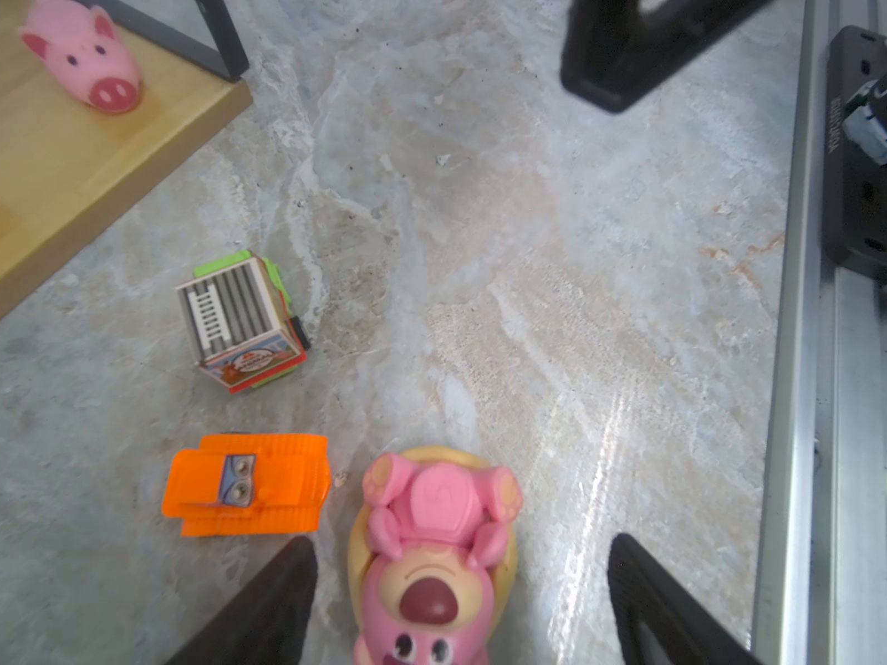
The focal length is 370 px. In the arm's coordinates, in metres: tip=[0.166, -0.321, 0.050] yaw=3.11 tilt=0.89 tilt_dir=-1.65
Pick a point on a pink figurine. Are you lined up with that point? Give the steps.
Pink figurine: pixel (70, 33)
Spot straight below the gripper: (458, 552)
Offset right in the picture ≈ -0.161 m
Offset up in the picture ≈ 0.182 m
Picture right, in the arm's axes = (cos(yaw), sin(yaw)) = (cos(3.11), sin(3.11)) = (-1.000, 0.032)
Picture up, in the arm's axes = (-sin(yaw), cos(yaw)) = (-0.032, -1.000)
Move = offset right × picture right + offset up × picture up = -0.161 × (-1.000, 0.032) + 0.182 × (-0.032, -1.000) = (0.155, -0.187) m
New position = tip + move = (0.166, -0.321) + (0.155, -0.187) = (0.321, -0.508) m
Distance to move = √(0.155² + (-0.187)²) = 0.243 m
Lined up (within 0.02 m)? 0.243 ≥ 0.02, so no
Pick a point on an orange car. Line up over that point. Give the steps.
Orange car: pixel (251, 483)
Spot straight below the gripper: (458, 552)
Offset right in the picture ≈ -0.062 m
Offset up in the picture ≈ 0.018 m
Picture right, in the arm's axes = (cos(yaw), sin(yaw)) = (cos(3.11), sin(3.11)) = (-1.000, 0.032)
Picture up, in the arm's axes = (-sin(yaw), cos(yaw)) = (-0.032, -1.000)
Move = offset right × picture right + offset up × picture up = -0.062 × (-1.000, 0.032) + 0.018 × (-0.032, -1.000) = (0.061, -0.020) m
New position = tip + move = (0.166, -0.321) + (0.061, -0.020) = (0.227, -0.341) m
Distance to move = √(0.061² + (-0.020)²) = 0.064 m
Already lined up (within 0.02 m)? 0.064 ≥ 0.02, so no
